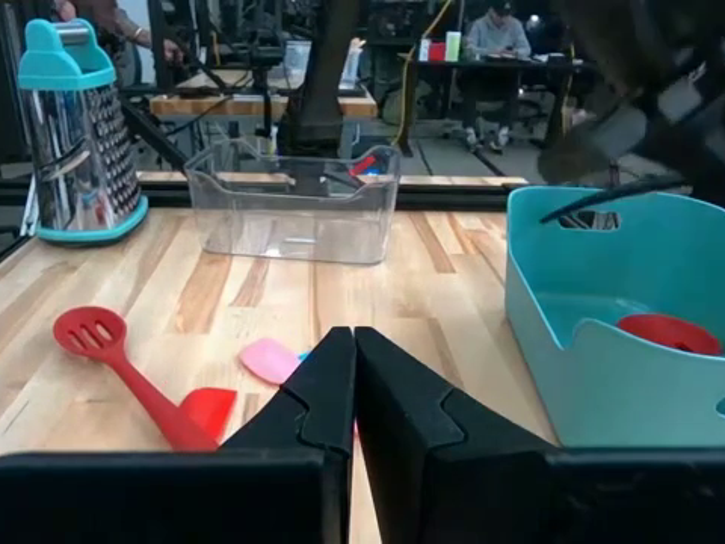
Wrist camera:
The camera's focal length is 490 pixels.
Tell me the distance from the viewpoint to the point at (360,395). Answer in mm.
Approx. 90 millimeters.

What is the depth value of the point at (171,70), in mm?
Approx. 1732 millimeters.

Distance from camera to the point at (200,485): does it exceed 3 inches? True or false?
False.

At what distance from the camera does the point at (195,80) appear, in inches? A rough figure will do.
Approx. 72 inches.

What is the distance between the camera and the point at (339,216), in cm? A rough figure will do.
Approx. 55 centimeters.

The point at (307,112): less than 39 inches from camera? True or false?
True.

